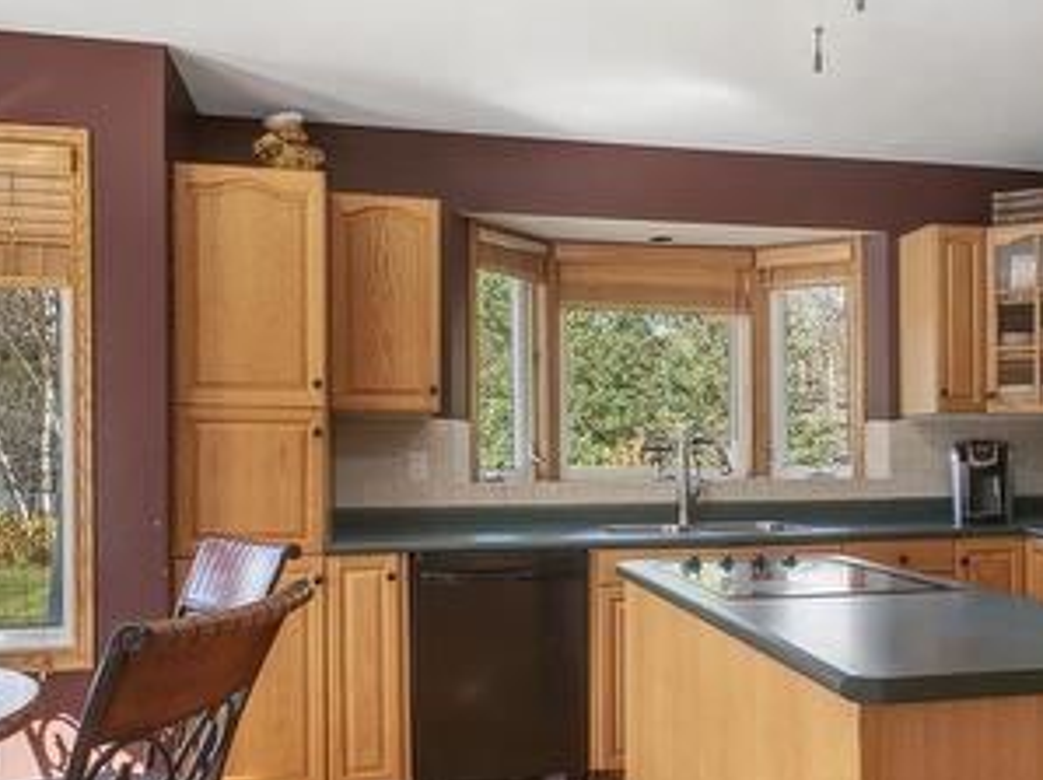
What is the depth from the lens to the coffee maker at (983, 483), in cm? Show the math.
Edges: (980, 438), (980, 525)
True span across the view ≈ 35.5 cm
Span in the image = 525 - 438 = 87 px
Focal length ≈ 1070 px
Depth = focal length · true span / span in the image = 1070 · 35.5 / 87 = 436.6 cm
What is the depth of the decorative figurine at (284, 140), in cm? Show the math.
Edges: (252, 153), (324, 153)
True span across the view ≈ 24.5 cm
Span in the image = 324 - 252 = 72 px
Depth = focal length · true span / span in the image = 1070 · 24.5 / 72 = 364.1 cm
